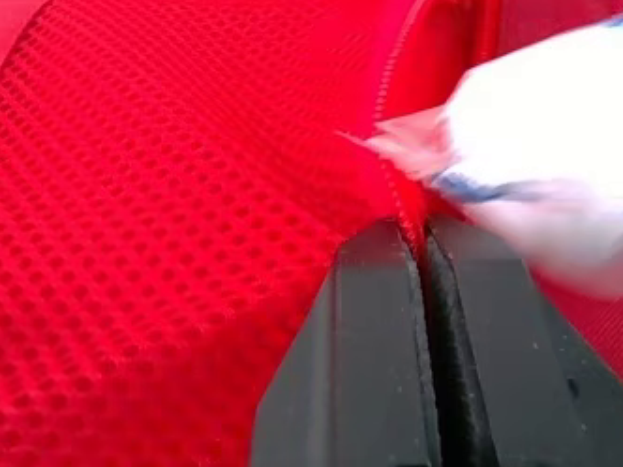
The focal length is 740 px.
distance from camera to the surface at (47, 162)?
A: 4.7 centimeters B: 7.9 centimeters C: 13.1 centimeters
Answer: C
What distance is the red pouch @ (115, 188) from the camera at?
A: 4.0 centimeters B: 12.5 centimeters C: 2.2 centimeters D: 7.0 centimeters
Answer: B
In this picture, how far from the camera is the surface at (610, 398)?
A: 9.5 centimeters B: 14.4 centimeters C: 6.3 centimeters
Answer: C
